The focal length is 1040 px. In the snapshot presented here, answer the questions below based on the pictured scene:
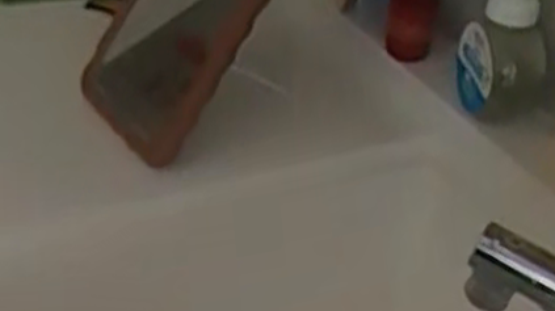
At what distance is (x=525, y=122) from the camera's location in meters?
0.850

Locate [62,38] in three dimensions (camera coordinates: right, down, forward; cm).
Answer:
(-21.2, -11.5, 103.0)

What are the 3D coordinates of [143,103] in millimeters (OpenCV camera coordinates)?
(-169, -66, 1320)

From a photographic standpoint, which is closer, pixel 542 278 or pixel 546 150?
pixel 542 278

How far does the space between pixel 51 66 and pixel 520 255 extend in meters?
0.587

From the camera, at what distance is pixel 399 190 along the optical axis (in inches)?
34.06

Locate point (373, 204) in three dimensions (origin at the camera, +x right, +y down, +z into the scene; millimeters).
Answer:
(79, 40, 861)

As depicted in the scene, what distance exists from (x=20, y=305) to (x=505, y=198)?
391 millimetres

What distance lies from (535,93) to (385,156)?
0.444ft

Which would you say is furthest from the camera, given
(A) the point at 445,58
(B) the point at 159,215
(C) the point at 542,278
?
(A) the point at 445,58

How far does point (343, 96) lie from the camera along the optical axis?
0.917 metres

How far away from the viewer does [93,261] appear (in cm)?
75.7

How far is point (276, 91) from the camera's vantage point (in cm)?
91.6

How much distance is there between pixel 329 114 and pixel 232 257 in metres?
0.169

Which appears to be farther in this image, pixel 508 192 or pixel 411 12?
pixel 411 12

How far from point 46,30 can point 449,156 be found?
42.2 centimetres

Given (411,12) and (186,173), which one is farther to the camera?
(411,12)

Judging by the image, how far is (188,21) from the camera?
4.295 ft

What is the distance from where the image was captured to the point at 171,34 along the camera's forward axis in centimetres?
132.1

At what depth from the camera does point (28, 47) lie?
3.358 ft

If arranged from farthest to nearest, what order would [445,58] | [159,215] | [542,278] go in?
[445,58] > [159,215] > [542,278]

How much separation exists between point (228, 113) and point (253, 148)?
0.125 ft

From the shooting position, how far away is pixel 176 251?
0.795 meters
